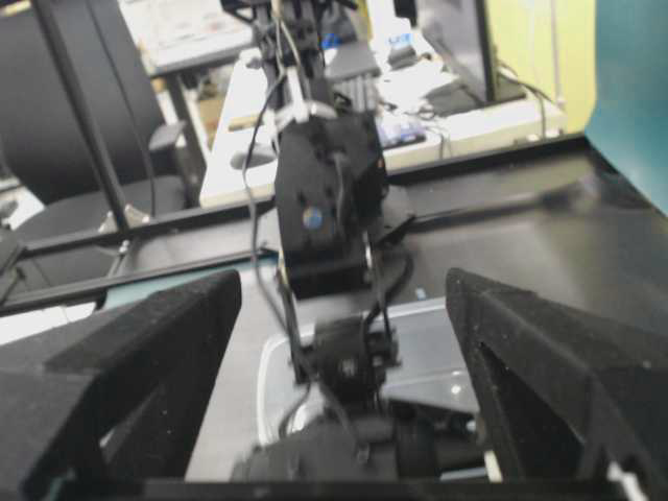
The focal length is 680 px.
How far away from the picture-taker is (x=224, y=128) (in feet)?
4.392

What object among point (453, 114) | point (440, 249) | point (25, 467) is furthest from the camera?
point (453, 114)

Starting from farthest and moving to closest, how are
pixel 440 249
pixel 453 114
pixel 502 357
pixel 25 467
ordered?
pixel 453 114 > pixel 440 249 > pixel 502 357 > pixel 25 467

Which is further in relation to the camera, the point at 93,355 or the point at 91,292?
the point at 91,292

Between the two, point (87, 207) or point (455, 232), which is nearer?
point (455, 232)

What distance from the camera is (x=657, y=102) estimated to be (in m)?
0.711

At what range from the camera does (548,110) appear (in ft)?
3.720

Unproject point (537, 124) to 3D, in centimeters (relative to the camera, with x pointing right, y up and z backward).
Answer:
(34.0, 22.3, -111.5)

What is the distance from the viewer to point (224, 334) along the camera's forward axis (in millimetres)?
142

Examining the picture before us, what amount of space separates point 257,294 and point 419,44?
1.070 meters

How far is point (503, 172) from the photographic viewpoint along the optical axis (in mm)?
861

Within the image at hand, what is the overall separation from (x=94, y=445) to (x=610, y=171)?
0.829 meters

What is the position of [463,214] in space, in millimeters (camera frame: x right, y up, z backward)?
(154, 53, -779)

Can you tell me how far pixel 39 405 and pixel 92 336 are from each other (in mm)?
21

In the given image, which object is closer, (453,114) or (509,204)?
(509,204)

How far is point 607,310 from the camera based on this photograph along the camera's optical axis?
23.58 inches

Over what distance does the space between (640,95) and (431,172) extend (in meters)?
0.261

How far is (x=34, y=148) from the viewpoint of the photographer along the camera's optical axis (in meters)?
1.573

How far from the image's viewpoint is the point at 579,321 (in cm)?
10.7

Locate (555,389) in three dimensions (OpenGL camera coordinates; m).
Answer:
(0.031, -0.018, -0.092)

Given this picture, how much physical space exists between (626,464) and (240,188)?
1034mm

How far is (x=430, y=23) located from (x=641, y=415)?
142.4cm

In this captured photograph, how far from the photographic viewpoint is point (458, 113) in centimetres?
119.7
